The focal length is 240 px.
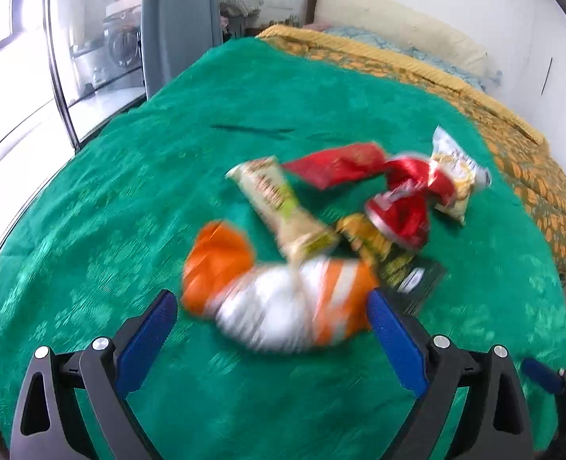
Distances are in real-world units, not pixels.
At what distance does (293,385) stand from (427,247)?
14.8 cm

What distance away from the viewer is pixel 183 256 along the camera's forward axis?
14.7cm

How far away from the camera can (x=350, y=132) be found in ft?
0.921

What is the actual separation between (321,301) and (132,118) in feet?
1.057

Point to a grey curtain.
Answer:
(178, 25)

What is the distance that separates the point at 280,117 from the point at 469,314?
29.2cm

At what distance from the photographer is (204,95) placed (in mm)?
319

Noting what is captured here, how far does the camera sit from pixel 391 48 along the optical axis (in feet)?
4.281

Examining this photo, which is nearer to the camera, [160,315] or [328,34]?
[160,315]

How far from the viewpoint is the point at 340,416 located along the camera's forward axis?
0.095 metres

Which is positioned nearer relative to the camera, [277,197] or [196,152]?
[277,197]

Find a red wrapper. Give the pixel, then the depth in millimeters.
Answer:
(400, 200), 128 millimeters

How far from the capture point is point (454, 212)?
188 mm

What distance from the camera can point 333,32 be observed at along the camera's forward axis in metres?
1.367

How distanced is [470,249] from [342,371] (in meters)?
0.173

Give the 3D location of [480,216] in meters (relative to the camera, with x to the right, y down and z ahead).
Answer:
(0.234, -0.015, 0.216)

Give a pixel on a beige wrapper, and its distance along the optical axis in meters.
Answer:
(281,204), 0.152 meters

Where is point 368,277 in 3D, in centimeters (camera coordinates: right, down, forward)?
(4.3, 2.4, 11.6)

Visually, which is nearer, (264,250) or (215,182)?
(264,250)

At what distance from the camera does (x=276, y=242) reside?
0.531 feet

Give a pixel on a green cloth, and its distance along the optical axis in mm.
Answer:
[115,208], 165 mm
